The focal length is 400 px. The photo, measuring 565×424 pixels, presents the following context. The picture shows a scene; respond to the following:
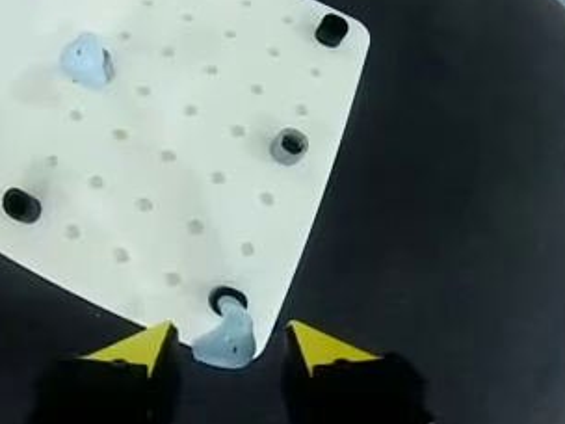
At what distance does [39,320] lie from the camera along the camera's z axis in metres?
0.122

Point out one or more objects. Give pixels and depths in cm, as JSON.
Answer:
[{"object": "earbud", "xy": [223, 344], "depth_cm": 10.3}]

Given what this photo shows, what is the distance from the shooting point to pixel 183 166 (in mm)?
142

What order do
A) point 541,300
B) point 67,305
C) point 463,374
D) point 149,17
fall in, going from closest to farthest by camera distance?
point 67,305 → point 149,17 → point 463,374 → point 541,300

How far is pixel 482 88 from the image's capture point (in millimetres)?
199

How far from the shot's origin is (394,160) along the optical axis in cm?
17.2

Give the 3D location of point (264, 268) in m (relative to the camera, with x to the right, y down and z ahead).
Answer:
(-0.006, 0.021, 0.145)

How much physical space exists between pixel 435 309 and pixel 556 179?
0.426ft

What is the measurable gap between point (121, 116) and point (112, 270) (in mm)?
58

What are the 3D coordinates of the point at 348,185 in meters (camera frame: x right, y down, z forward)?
(0.028, -0.011, 0.164)

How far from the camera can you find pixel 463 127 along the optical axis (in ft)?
0.619

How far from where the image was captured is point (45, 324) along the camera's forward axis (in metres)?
0.122

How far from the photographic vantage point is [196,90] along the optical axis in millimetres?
147

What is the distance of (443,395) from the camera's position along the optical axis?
162mm

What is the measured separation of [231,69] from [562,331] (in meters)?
0.241

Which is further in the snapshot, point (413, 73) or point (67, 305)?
point (413, 73)

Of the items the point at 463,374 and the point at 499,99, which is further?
the point at 499,99

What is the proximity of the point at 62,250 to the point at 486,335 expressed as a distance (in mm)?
194
